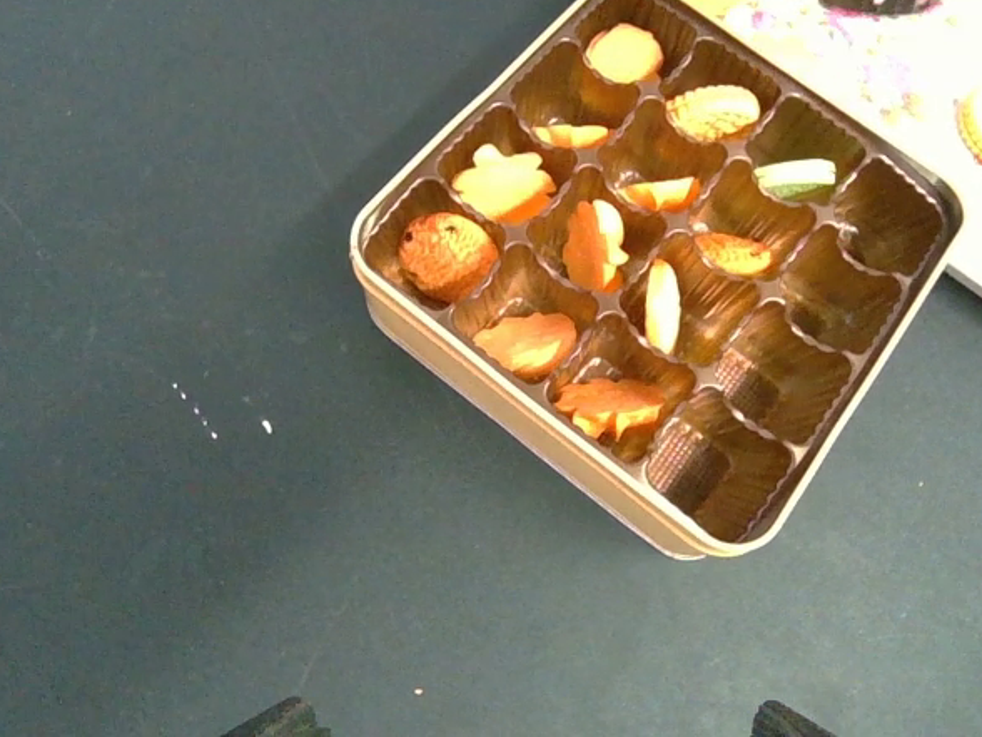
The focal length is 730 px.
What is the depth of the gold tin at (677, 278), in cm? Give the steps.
Physical size ≈ 17.9 cm
Opposite edges: (454, 120), (856, 405)
Apparent size = √((856 − 454)² + (405 − 120)²) = 493 px
Distance from the camera = focal length × physical size / apparent size = 730 × 17.9 / 493 = 26.5 cm
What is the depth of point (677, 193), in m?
0.289
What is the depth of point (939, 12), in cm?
38.3
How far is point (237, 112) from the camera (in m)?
0.332
